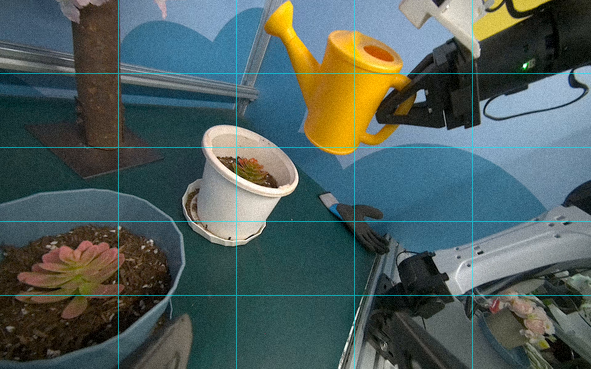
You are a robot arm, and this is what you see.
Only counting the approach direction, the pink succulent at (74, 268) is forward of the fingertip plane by 6.2 centimetres.
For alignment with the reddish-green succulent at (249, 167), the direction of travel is left.
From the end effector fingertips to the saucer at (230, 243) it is 28.9 centimetres.
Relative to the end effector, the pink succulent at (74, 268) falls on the left.
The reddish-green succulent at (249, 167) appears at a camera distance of 34.8 centimetres.
